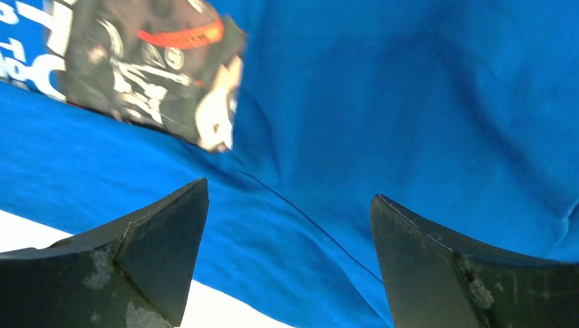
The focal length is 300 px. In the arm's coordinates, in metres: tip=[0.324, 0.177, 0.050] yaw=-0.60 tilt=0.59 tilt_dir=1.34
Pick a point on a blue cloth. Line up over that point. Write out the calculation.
Blue cloth: at (409, 97)
Where the gripper would land: (298, 176)
Error right in the image ≈ 0.057 m
Error up in the image ≈ 0.049 m
Image right, in the arm's axes = (cos(yaw), sin(yaw)) = (cos(-0.60), sin(-0.60)) = (0.825, -0.565)
Image up, in the arm's axes = (-sin(yaw), cos(yaw)) = (0.565, 0.825)
Move = error right × image right + error up × image up = 0.057 × (0.825, -0.565) + 0.049 × (0.565, 0.825) = (0.075, 0.008) m
Target = tip + move = (0.324, 0.177) + (0.075, 0.008) = (0.399, 0.185) m
Distance to move = √(0.075² + 0.008²) = 0.075 m
Lined up already (within 0.02 m)? 0.075 ≥ 0.02, so no
